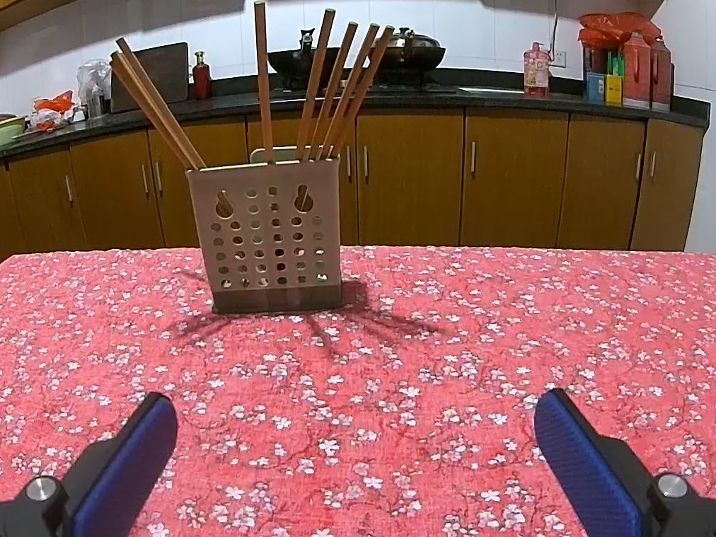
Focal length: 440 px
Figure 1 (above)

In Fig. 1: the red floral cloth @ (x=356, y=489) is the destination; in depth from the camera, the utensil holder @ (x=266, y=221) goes closer
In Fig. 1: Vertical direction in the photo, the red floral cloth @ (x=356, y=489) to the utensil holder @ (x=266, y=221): up.
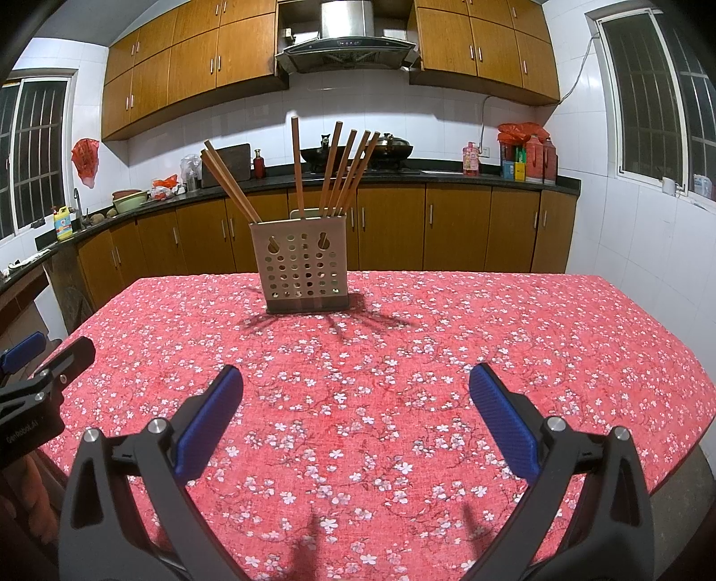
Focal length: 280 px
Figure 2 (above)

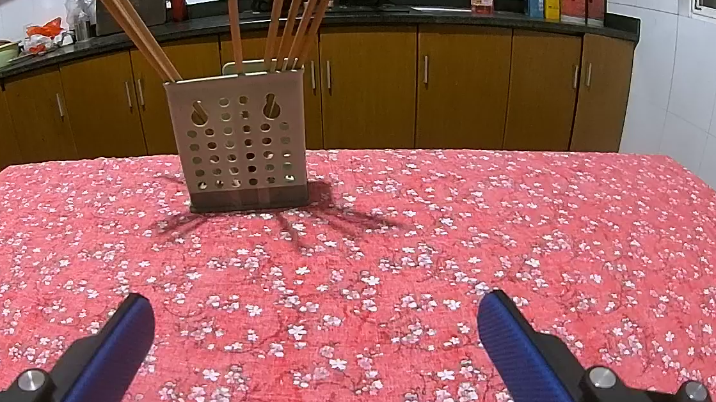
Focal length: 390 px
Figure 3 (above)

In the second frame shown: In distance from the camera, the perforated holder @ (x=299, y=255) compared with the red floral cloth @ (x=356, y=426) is farther.
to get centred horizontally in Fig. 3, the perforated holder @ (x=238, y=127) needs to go right.
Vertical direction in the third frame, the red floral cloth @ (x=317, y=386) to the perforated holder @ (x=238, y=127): up.
